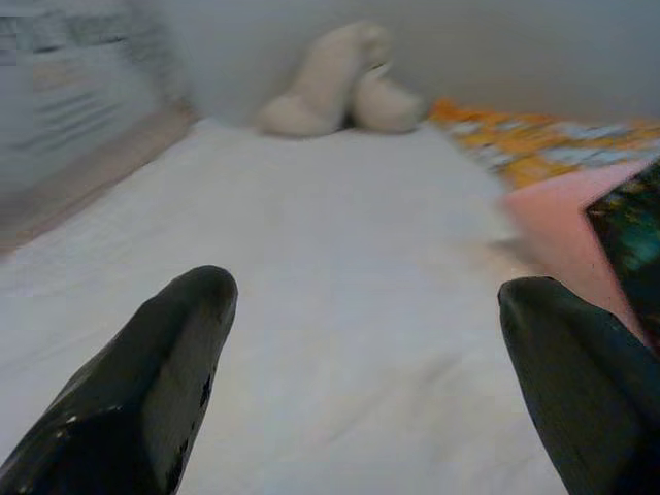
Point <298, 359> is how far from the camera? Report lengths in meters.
0.409 meters
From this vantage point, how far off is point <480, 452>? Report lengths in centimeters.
32.9 centimeters
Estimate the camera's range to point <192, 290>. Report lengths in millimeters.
86 millimeters
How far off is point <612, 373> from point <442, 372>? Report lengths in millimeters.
348 millimeters
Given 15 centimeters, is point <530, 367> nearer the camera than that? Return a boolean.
true
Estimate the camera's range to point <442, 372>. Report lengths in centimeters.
39.1 centimeters
